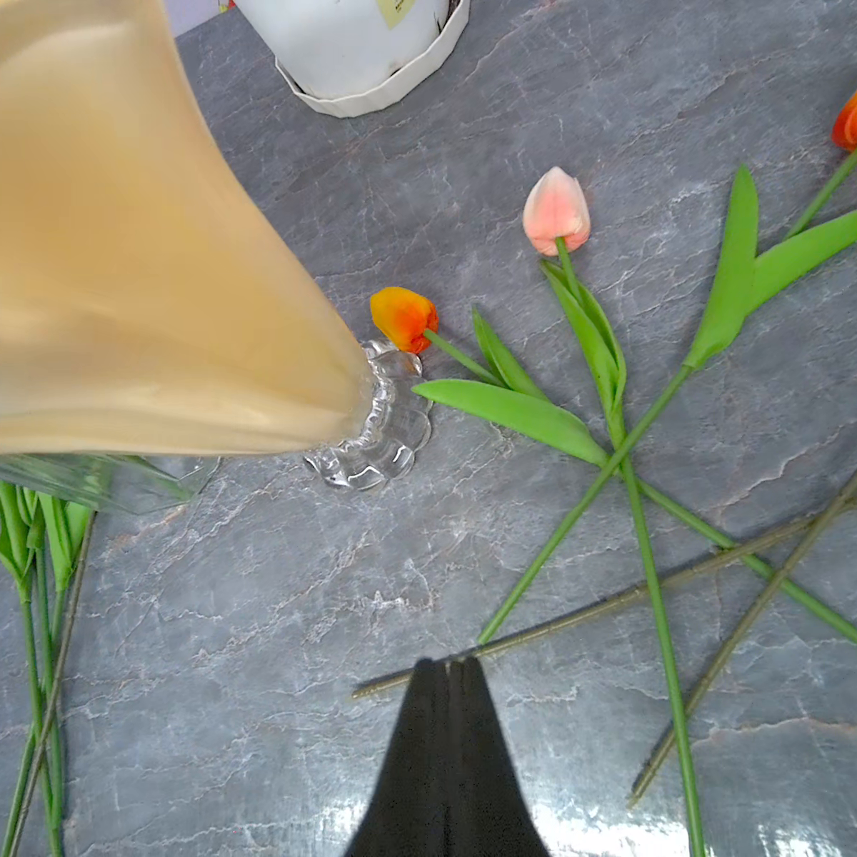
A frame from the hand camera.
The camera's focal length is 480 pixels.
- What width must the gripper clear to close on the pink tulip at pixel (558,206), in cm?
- Best guess: 3.5 cm.
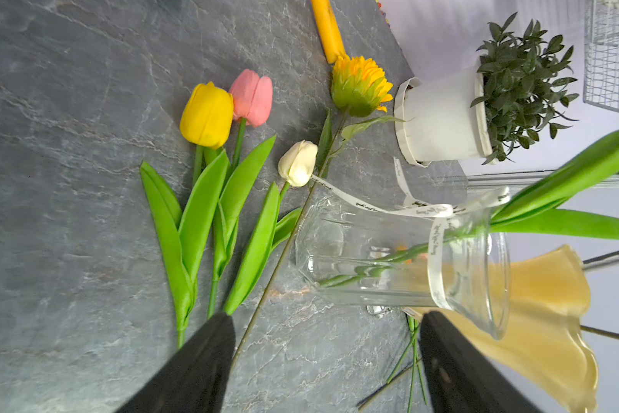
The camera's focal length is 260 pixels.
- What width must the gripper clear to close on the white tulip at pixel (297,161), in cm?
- Best guess: 3.1 cm.
